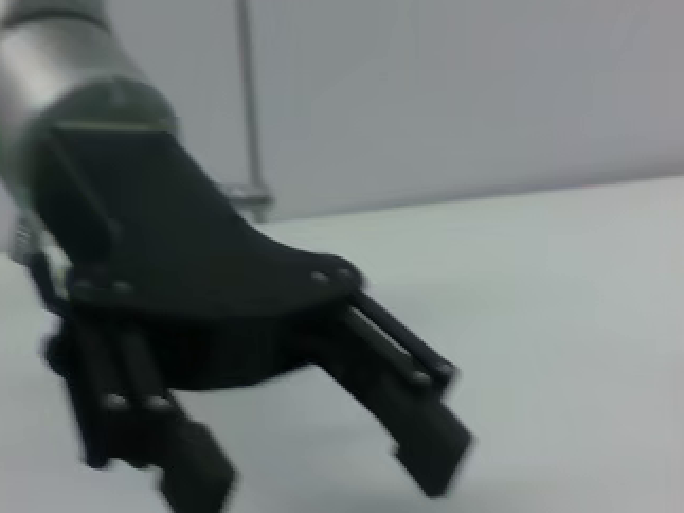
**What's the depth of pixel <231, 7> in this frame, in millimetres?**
That's 750 millimetres.

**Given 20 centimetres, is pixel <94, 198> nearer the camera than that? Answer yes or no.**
no

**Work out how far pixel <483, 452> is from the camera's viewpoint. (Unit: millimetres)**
Close to 535 millimetres.

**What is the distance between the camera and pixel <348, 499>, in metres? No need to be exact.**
Roughly 0.51 metres from the viewpoint.

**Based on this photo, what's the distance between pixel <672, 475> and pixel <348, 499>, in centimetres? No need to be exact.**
About 13 centimetres.

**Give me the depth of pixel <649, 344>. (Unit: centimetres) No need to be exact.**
62 centimetres from the camera.

